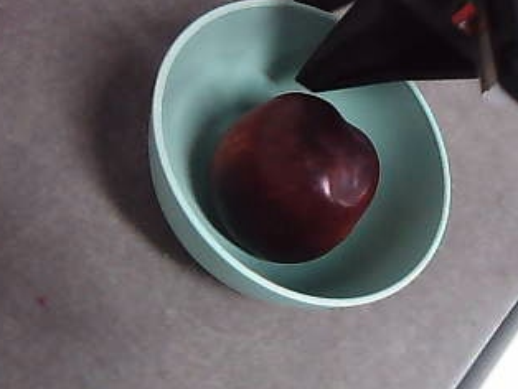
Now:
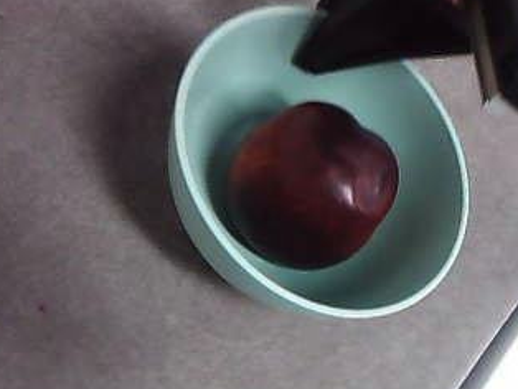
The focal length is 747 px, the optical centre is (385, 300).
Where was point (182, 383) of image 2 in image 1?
[181, 377]
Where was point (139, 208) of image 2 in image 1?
[139, 201]
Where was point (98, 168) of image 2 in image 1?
[97, 161]
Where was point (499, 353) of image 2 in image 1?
[498, 349]
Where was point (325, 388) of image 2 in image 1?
[325, 382]
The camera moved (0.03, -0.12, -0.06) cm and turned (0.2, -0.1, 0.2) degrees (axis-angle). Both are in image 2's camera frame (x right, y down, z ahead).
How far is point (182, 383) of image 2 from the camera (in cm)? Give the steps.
Match in image 1: (181, 377)
Lens distortion: small
With the camera's turn undone = (181, 377) rotated by (-0.2, 0.1, -0.2) degrees = (183, 380)
Shift in y = 380 − 383 = -3 px, too small to triangulate
Estimated depth ≈ 28.5 cm
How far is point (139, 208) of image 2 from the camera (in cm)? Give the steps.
Match in image 1: (139, 201)
Lens distortion: small
With the camera's turn undone = (139, 201) rotated by (-0.2, 0.1, -0.2) degrees = (140, 205)
Shift in y = 205 − 208 = -3 px, too small to triangulate
Estimated depth ≈ 29.3 cm
